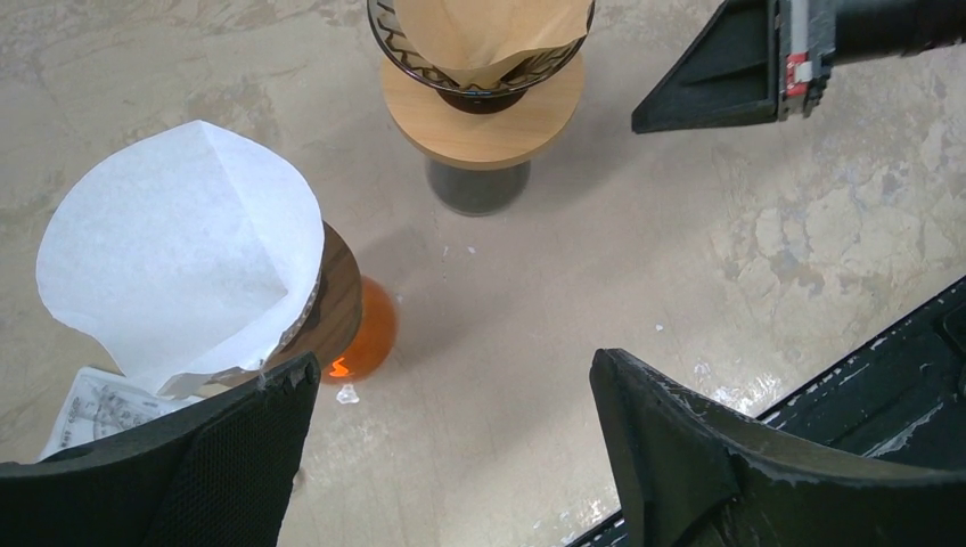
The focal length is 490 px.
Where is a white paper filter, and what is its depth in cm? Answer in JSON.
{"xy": [179, 256], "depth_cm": 21.6}
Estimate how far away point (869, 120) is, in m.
0.441
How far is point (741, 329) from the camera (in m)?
0.396
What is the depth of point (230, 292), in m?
0.239
